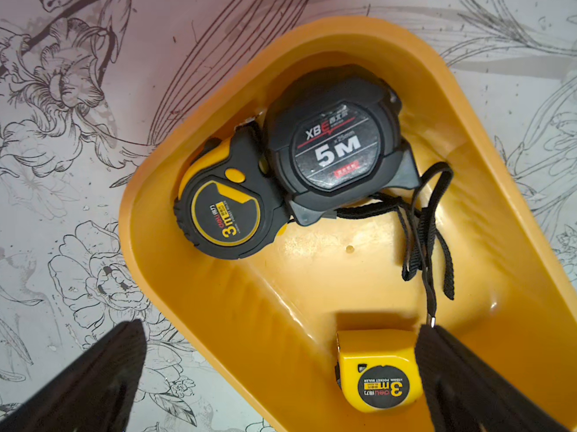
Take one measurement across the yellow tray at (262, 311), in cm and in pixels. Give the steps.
True span ≈ 16.4 cm
Edge pixels: (209, 361), (516, 186)
Span in pixels = √((516 - 209)² + (361 - 186)²) = 353 px
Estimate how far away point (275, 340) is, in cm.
19.8
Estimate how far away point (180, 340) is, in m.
0.241
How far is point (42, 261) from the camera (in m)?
0.226
